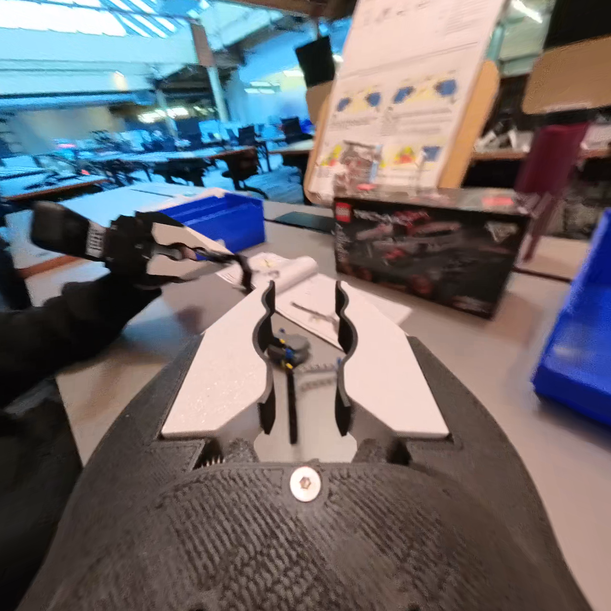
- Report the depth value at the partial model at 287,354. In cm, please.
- Maybe 28.0 centimetres.
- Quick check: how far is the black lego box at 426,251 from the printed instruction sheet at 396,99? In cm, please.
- Somewhere around 31.4 centimetres.
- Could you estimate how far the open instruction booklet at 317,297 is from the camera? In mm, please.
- The open instruction booklet at 317,297 sits about 430 millimetres away.
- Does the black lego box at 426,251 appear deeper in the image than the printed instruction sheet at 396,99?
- no
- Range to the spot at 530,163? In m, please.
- Maybe 0.387 metres.
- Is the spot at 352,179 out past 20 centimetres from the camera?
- yes
